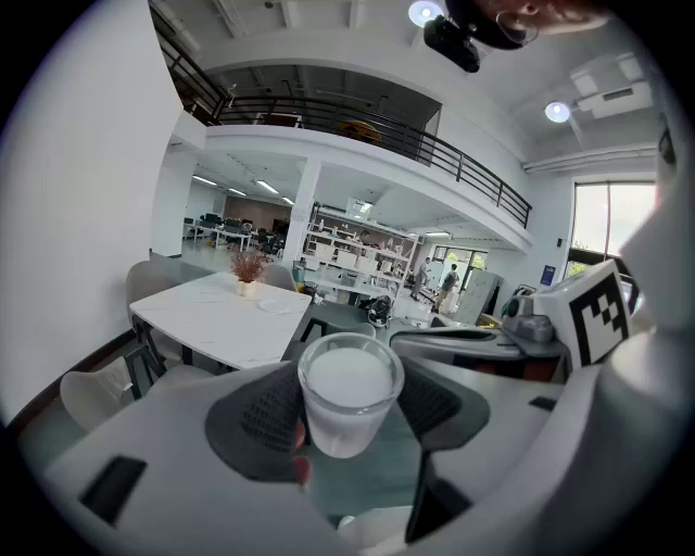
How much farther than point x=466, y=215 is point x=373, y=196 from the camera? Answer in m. Roughly 1.40m
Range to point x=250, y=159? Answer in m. Roughly 3.11m
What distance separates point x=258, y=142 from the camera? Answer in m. Roughly 2.17m
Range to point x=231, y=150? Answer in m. Roughly 2.23m
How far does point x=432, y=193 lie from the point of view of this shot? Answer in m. Roughly 2.53m
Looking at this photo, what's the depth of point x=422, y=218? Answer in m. Roughly 4.69m
